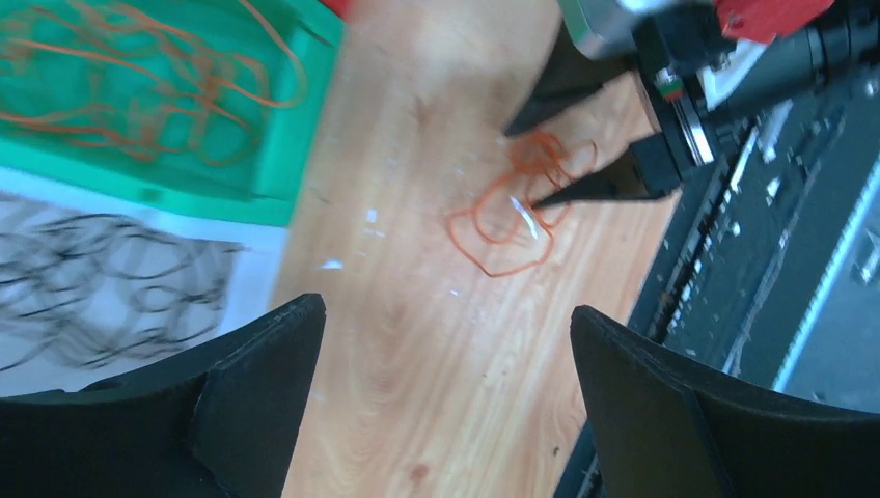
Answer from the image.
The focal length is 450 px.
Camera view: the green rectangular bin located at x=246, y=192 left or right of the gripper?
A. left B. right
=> A
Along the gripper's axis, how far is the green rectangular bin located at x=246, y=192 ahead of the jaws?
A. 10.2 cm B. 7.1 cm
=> A
